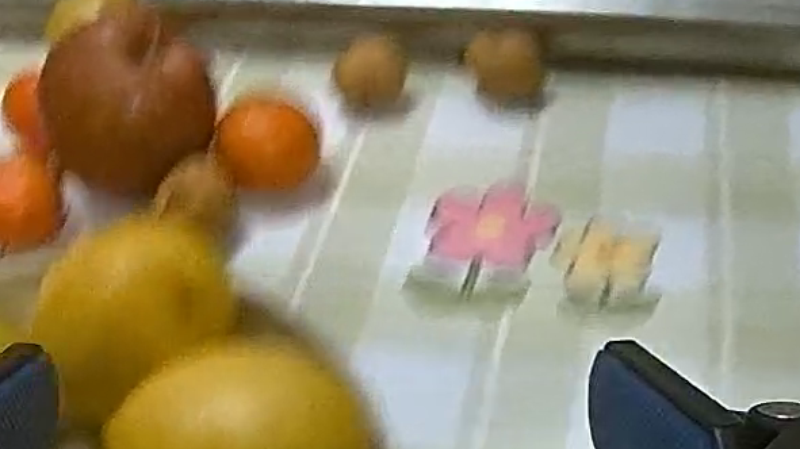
Query: Suppose the apple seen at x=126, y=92 is pushed on its left side, camera view. Does it slide toward the tangerine seen at x=261, y=141?
A. yes B. no
Result: A
Query: If a divider were set up midway between the tangerine seen at x=261, y=141 and the apple, which compartment would the apple end up in, from the camera's view: left or right?
A. right B. left
Result: B
